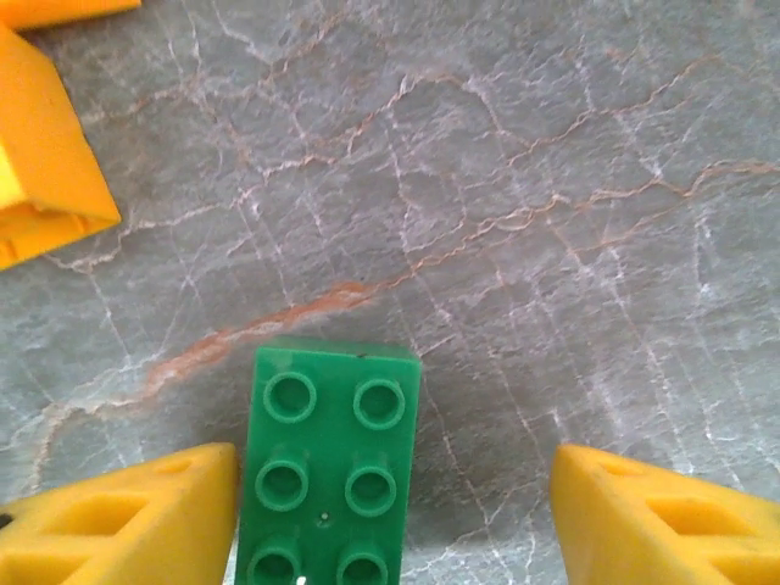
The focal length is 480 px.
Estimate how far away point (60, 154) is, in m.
0.090
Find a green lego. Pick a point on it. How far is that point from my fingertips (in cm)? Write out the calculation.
Where the fingertips would meet: at (396, 467), depth ≈ 9.3 cm
Green lego: at (334, 405), depth ≈ 8.7 cm
Forward = object depth - fingertip depth = 8.7 - 9.3 = -0.6 cm
Right of the fingertips ≈ -1.1 cm
Down from the fingertips ≈ -1.4 cm
Distance = √(forward² + right² + down²) = √((-0.6)² + (-1.1)² + (-1.4)²) = 1.9 cm
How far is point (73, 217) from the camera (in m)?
0.101
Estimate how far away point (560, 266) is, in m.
0.113
